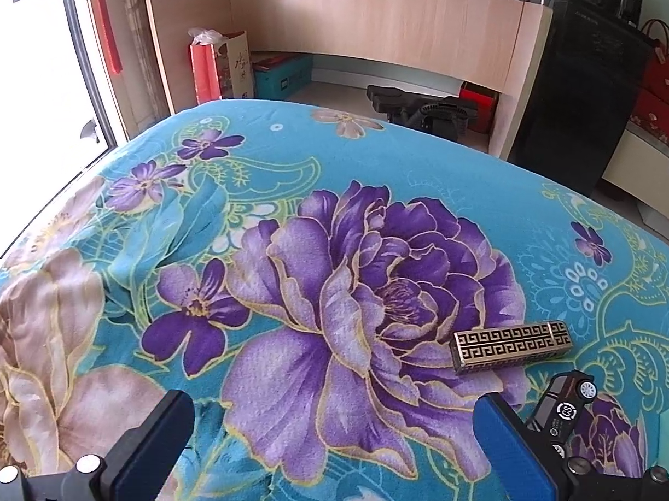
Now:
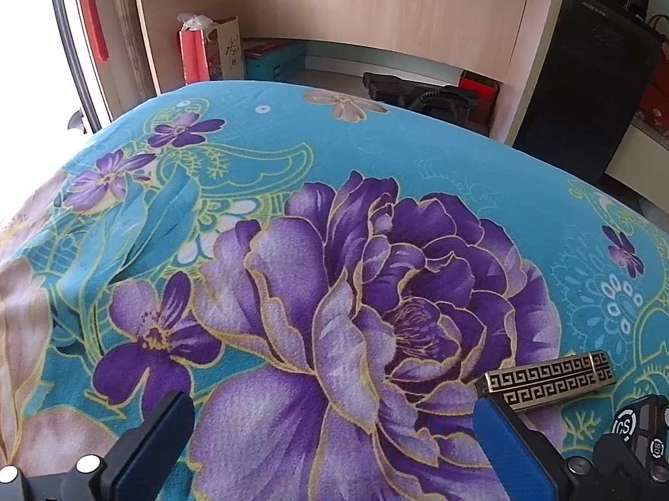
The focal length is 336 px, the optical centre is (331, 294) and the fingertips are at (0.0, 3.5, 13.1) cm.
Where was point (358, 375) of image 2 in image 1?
[354, 334]
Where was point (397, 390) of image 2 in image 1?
[385, 346]
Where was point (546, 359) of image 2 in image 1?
[509, 326]
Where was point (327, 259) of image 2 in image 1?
[332, 249]
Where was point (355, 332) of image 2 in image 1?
[353, 303]
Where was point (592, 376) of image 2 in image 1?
[549, 340]
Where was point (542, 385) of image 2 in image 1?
[503, 344]
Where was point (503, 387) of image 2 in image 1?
[469, 344]
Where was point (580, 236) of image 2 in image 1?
[547, 230]
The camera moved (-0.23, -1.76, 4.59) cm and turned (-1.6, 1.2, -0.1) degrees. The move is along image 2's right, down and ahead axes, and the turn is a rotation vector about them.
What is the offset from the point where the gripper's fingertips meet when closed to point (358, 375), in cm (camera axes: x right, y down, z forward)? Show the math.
Same point in image 1: (354, 334)
Lens distortion: small
Without the rotation = (354, 334) rotated by (1.6, -1.2, 0.1) degrees = (347, 325)
Shift in y = 325 − 375 = -50 px
Pixels from centre = 325 − 294 = 31 px
Depth = (focal length × move down − pixels from centre × move ahead) / shift = (336 × (-1.76) − 31 × 4.59) / (-50) = (-591.36 − 142.29) / (-50) = -733.65 / (-50) = 14.7 cm
Right of the camera = (x − centre x) × depth / focal length = (358 − 331) × 14.7 / 336 = 1.2 cm
Down from the camera = (y − centre y) × depth / focal length = (375 − 294) × 14.7 / 336 = 3.5 cm
From the fingertips = (right, down, depth) − fingertips = (1.2, 3.5, 14.7) − (0.0, 3.5, 13.1) = (1.2, 0.0, 1.6) cm
Between the fingers? no
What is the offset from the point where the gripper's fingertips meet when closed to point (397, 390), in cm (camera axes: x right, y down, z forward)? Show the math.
Same point in image 1: (385, 346)
Lens distortion: small
Without the rotation = (385, 346) rotated by (1.6, -1.2, 0.1) degrees = (378, 336)
Shift in y = 336 − 390 = -54 px
Pixels from centre = 336 − 294 = 42 px
Depth = (focal length × move down − pixels from centre × move ahead) / shift = (336 × (-1.76) − 42 × 4.59) / (-54) = (-591.36 − 192.78) / (-54) = -784.14 / (-54) = 14.5 cm
Right of the camera ≈ 3.0 cm
Down from the camera ≈ 4.3 cm
From the fingertips = (right, down, depth) − fingertips = (3.0, 4.3, 14.5) − (0.0, 3.5, 13.1) = (3.0, 0.8, 1.4) cm
Between the fingers? maybe
